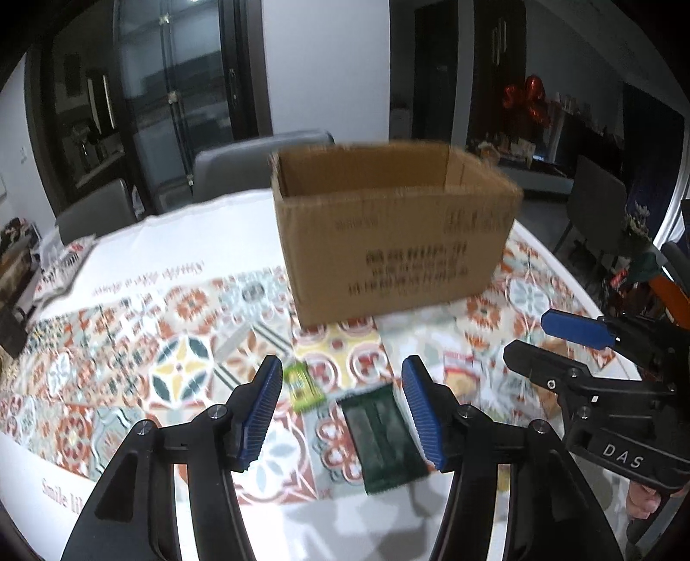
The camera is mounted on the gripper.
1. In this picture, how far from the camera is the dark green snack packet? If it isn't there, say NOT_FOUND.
~19.1cm
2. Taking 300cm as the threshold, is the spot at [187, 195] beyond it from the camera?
no
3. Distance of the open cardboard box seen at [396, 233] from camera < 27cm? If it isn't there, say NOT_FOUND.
yes
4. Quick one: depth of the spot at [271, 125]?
~104.8cm
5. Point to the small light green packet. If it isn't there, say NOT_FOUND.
[304, 386]
